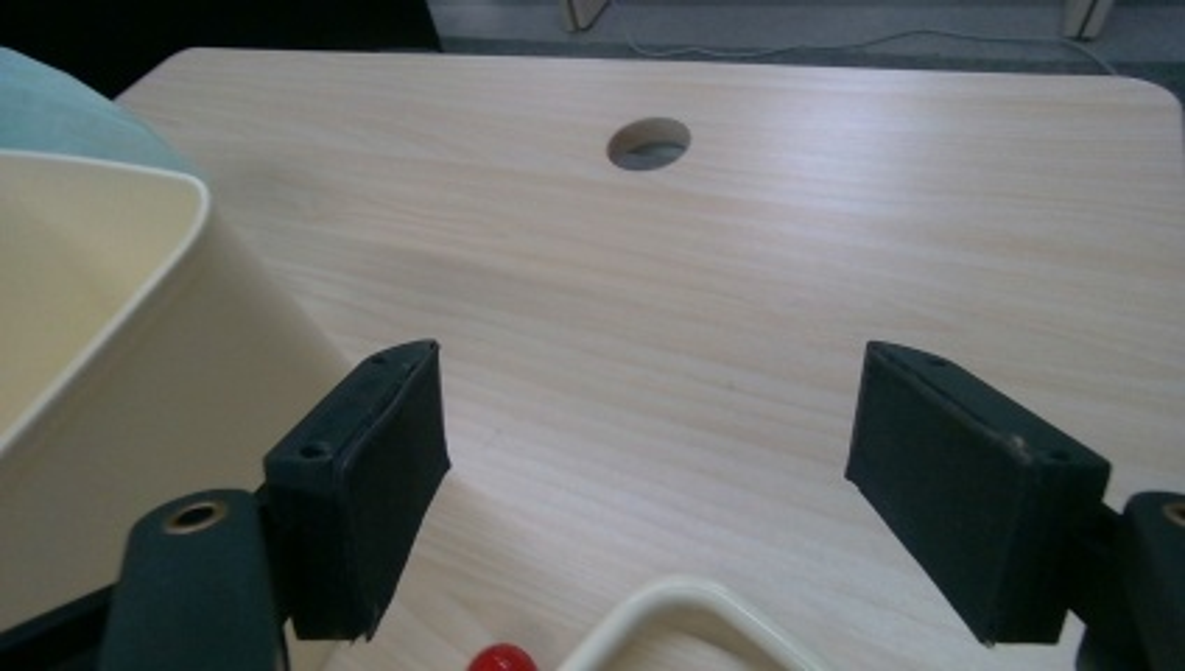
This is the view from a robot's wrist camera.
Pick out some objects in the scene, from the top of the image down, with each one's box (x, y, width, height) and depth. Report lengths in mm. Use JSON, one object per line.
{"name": "light blue cloth", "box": [0, 48, 198, 128], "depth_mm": 292}
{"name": "cream plastic bin", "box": [0, 151, 347, 478], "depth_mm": 140}
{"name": "white curved handle", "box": [559, 576, 271, 95], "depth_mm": 212}

